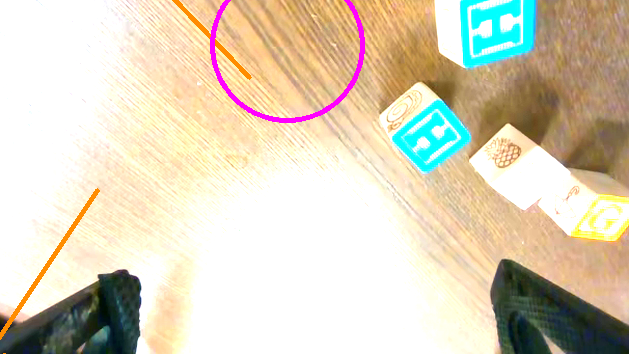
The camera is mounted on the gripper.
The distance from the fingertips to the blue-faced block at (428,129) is 4.1 inches.
